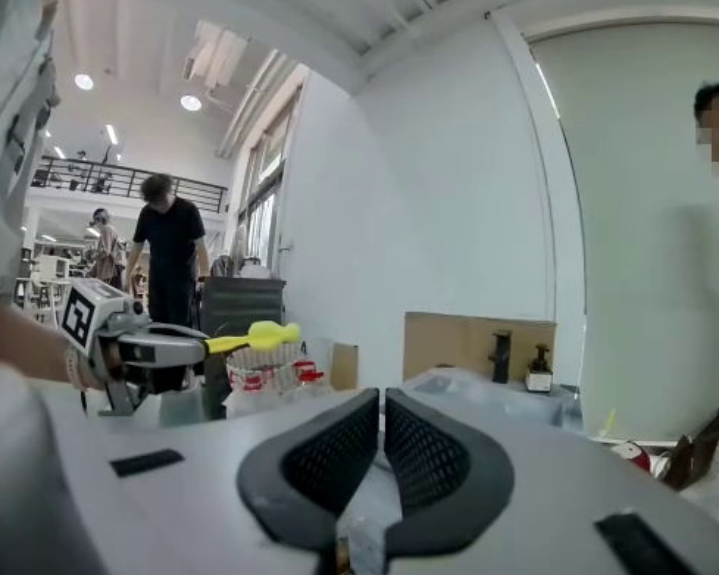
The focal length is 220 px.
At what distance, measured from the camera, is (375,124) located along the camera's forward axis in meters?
1.292

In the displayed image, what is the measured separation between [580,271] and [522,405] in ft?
1.518

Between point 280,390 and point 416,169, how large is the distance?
1262 mm

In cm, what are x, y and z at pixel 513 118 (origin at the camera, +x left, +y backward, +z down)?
(-64.2, -67.0, -73.1)

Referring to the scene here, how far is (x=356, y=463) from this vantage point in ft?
0.276

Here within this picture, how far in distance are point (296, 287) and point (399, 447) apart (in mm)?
1906

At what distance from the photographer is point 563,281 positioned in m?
0.548

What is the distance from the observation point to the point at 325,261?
1586 mm

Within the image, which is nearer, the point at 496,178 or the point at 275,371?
the point at 496,178

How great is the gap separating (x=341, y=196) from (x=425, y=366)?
1.226m

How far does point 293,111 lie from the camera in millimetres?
3354

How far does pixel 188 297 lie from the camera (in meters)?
1.081

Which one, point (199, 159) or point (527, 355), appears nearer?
point (527, 355)

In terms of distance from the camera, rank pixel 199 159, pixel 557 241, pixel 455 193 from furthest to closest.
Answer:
pixel 199 159, pixel 455 193, pixel 557 241

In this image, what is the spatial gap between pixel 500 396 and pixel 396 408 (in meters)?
0.683

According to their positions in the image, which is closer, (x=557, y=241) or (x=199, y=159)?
(x=557, y=241)

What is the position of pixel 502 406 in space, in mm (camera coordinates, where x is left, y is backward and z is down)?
(-432, -556, 375)

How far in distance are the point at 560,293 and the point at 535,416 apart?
40.0 cm

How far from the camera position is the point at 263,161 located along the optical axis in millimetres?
4437

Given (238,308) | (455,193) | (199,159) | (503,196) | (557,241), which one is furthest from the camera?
(199,159)

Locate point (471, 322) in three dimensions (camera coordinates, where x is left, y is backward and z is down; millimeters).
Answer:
(-422, -773, 137)

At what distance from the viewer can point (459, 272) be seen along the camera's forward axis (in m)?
0.856

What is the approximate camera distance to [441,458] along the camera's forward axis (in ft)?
0.200
